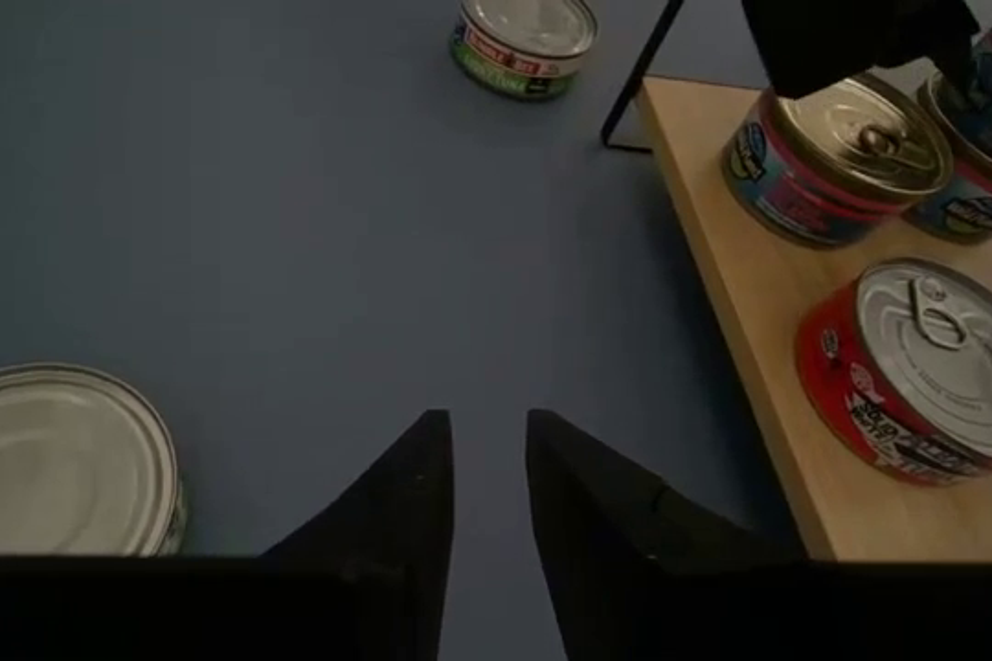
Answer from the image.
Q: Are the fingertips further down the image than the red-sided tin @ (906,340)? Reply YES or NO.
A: YES.
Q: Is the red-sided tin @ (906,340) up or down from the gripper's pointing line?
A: It's down.
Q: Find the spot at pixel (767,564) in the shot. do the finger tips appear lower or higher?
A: In the shot, the finger tips appear higher than the spot at pixel (767,564).
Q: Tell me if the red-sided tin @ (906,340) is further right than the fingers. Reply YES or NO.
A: YES.
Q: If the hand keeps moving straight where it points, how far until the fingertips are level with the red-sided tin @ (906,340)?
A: About 10.7 cm, forward only.
